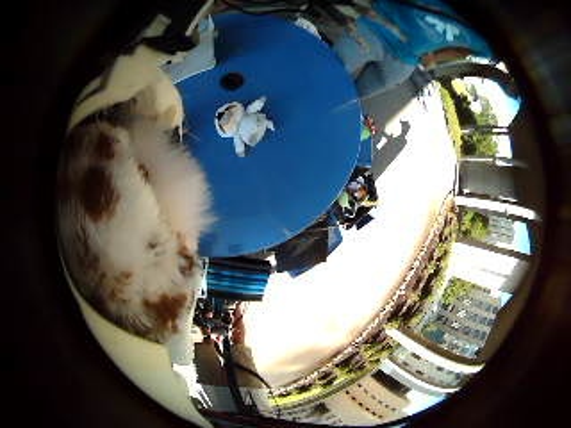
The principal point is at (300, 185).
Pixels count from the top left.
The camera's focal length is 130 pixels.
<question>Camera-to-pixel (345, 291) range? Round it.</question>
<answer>1.8m.</answer>
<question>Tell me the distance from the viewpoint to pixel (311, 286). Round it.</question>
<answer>1.5m.</answer>
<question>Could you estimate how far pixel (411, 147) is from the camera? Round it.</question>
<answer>2.3m.</answer>
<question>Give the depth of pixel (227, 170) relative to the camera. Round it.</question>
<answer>0.3m.</answer>
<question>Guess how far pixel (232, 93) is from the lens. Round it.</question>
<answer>0.3m.</answer>
